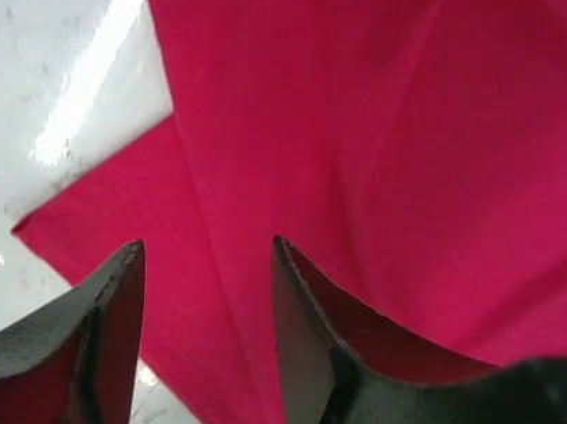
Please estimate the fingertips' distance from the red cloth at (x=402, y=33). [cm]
13.8 centimeters
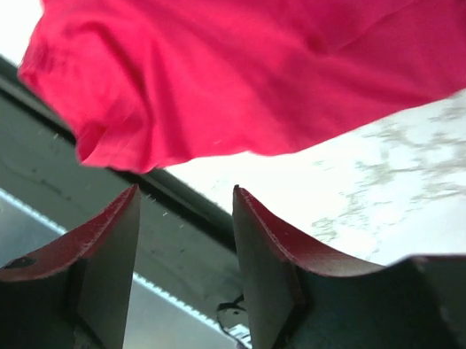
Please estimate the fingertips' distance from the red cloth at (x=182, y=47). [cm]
11.9 centimeters
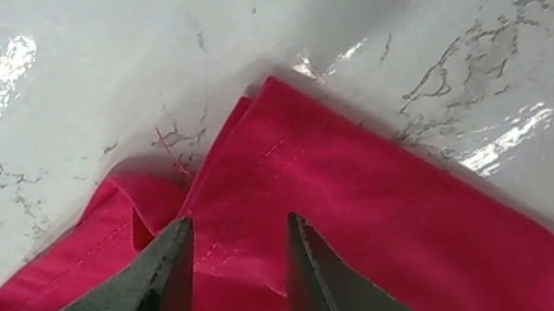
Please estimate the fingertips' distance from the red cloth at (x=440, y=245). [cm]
7.7 centimeters
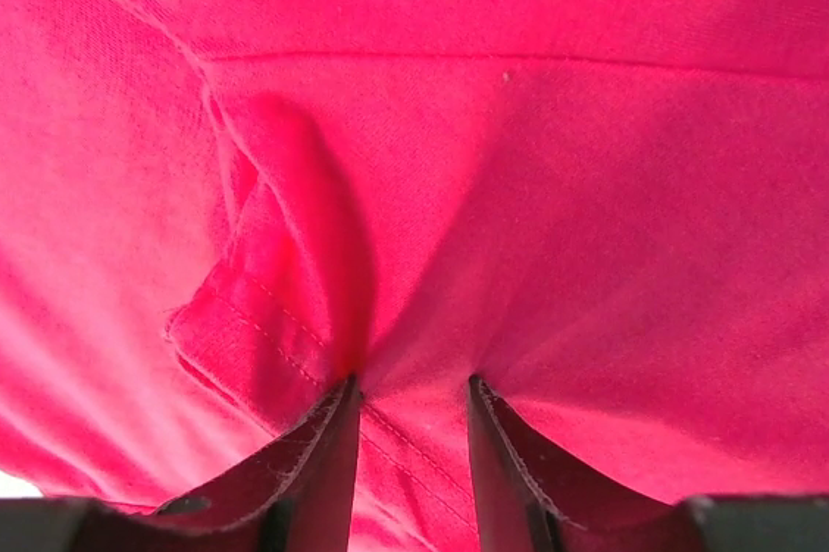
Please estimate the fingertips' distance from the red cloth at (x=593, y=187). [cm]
6.9 centimeters
